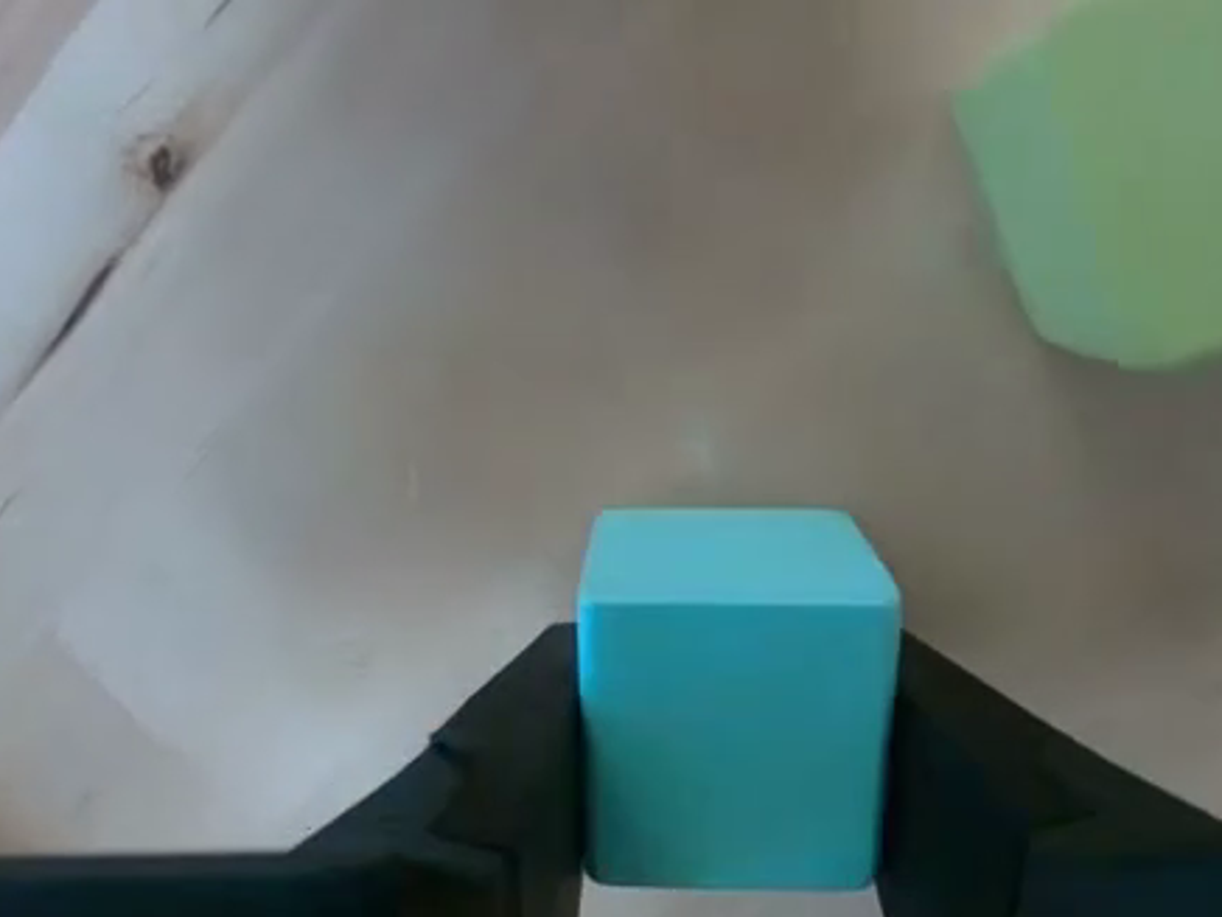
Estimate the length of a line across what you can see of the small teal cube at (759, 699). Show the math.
Actual size ≈ 2.9 cm
Endpoints: (581, 699), (892, 699)
Apparent size = 892 - 581 = 311 px
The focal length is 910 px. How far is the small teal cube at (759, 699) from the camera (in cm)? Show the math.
Depth = focal length * actual size / apparent size = 910 * 2.9 / 311 = 8.5 cm
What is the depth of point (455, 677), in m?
0.127
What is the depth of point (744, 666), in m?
0.083
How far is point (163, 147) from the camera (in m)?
0.111
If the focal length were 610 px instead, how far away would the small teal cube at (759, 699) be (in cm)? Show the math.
Depth = focal length * actual size / apparent size = 610 * 2.9 / 311 = 5.7 cm
